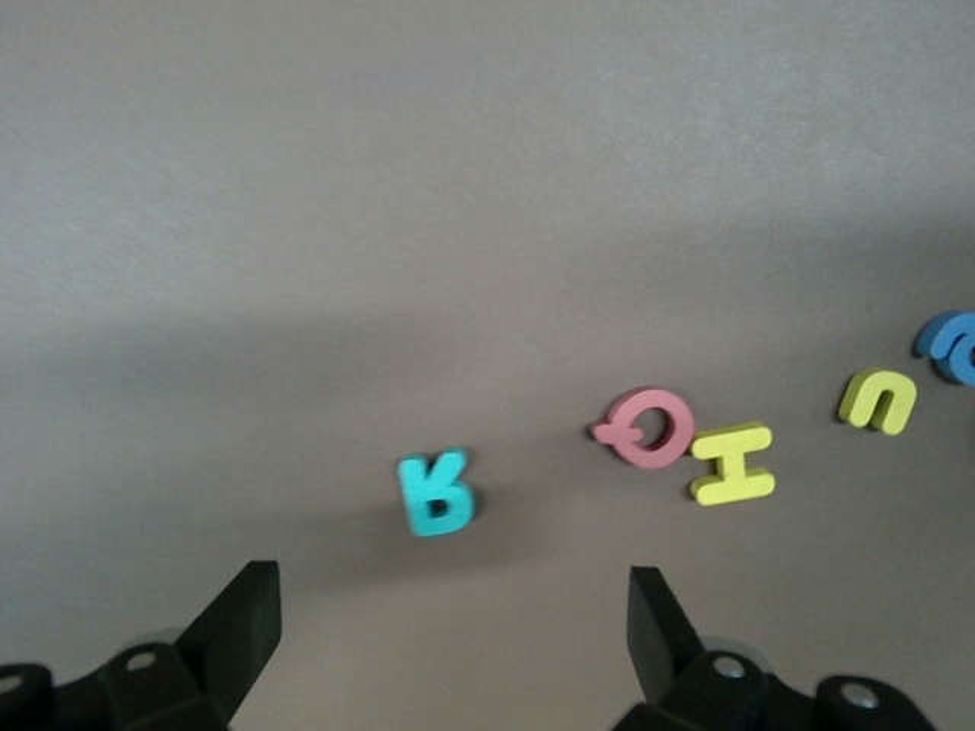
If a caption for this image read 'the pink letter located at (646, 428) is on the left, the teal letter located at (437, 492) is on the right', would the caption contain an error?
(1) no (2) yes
(2) yes
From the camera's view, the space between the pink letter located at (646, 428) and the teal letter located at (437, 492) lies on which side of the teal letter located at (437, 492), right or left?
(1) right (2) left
(1) right
